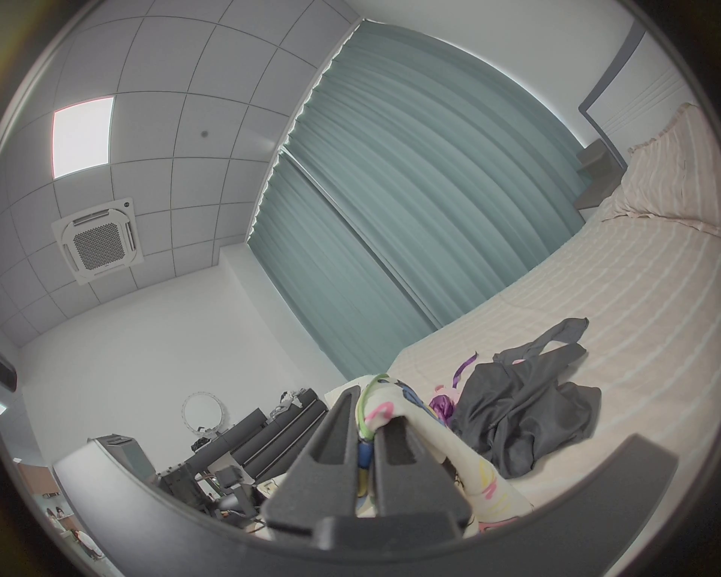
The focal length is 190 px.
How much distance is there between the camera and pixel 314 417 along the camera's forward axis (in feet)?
6.54

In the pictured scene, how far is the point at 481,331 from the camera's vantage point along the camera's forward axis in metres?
0.79

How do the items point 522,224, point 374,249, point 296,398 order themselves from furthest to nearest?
point 296,398
point 374,249
point 522,224

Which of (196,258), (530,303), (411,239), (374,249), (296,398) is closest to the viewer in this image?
(530,303)

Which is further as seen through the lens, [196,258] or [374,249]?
[196,258]

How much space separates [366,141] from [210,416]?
3177mm

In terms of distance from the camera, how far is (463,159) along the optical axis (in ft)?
3.57

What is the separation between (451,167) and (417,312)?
1.18m

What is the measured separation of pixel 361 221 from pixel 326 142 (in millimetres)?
882

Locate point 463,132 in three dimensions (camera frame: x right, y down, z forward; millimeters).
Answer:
(712, -1086, 1013)

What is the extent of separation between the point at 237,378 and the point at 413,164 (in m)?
2.89

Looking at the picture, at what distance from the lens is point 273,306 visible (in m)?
2.52

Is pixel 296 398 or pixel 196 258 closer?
pixel 296 398

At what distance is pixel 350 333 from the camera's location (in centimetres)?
219.0

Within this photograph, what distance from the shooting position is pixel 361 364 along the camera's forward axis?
2.27 meters

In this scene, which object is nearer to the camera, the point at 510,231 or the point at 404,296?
the point at 510,231

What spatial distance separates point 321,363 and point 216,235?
2.30 metres

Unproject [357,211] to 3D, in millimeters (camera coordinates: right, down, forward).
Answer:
(-36, -689, 1652)

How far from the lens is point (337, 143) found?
152.9cm

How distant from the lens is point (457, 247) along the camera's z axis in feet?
4.32

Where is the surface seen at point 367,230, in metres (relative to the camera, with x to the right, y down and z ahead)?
(0.057, -0.513, 1.654)

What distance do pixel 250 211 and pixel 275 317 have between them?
1.54m

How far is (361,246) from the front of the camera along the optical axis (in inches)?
68.93
